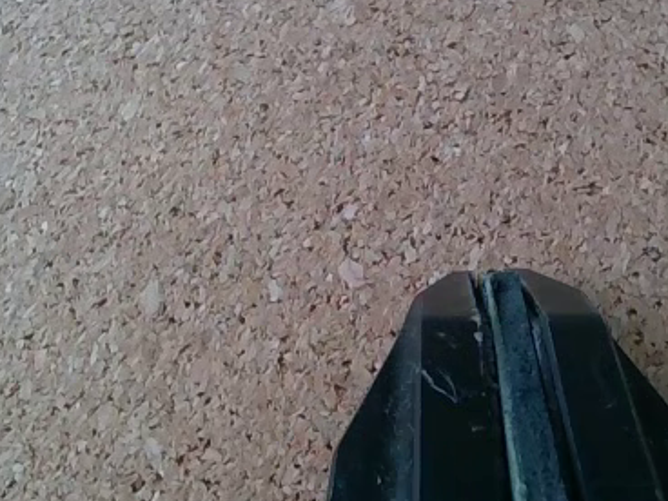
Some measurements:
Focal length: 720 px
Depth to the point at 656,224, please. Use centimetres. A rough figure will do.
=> 10 centimetres
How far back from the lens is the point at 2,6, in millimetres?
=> 157 millimetres
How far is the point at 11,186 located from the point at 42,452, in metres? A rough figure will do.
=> 0.05 metres
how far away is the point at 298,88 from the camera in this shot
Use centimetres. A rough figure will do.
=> 13 centimetres
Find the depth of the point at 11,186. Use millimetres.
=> 136 millimetres
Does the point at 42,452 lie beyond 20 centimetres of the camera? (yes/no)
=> no
